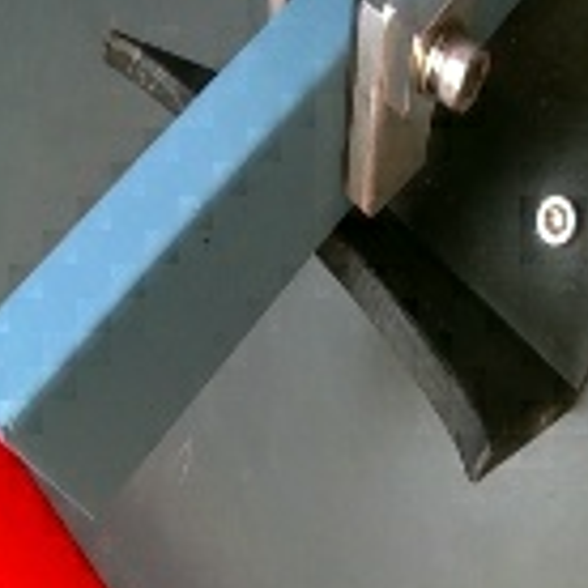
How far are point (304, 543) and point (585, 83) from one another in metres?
0.138

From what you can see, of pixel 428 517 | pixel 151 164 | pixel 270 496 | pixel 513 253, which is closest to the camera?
pixel 151 164

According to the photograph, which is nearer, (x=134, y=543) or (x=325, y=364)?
(x=325, y=364)

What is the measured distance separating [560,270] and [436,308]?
0.137 feet

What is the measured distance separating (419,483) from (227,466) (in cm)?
7.5

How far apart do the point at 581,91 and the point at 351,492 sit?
0.371ft

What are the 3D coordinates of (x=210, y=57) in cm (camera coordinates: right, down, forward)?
(-3.1, -6.6, 24.8)

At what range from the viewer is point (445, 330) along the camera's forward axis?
0.145 meters

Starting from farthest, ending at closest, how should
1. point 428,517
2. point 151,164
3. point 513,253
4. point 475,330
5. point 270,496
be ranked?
1. point 270,496
2. point 428,517
3. point 513,253
4. point 475,330
5. point 151,164

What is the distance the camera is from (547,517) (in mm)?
181

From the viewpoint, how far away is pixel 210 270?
0.423 feet

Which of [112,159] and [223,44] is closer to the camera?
[223,44]

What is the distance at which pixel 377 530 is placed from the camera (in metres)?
0.211

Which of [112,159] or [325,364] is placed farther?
[112,159]

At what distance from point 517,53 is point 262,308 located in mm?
89

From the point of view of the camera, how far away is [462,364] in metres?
0.136

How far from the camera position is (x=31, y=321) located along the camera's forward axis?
11.4 centimetres

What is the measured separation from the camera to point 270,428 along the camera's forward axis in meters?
0.234

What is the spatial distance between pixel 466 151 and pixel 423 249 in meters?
0.024

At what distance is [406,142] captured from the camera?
0.143m

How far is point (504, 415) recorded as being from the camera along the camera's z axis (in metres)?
0.128

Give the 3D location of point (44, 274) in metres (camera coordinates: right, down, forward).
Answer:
(-0.044, -0.003, 0.117)

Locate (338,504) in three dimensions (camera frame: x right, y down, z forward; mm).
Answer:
(15, 51, 219)
